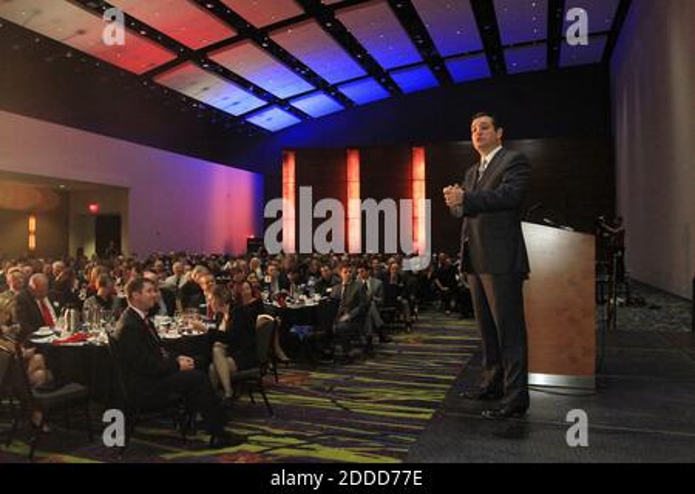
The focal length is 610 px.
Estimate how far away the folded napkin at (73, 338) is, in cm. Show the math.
Edges: (53, 340), (89, 337)
Actual span ≈ 29.2 cm
Span in the image = √((89 - 53)² + (340 - 337)²) = 36 px
Depth = focal length × actual span / span in the image = 610 × 29.2 / 36 = 494.8 cm
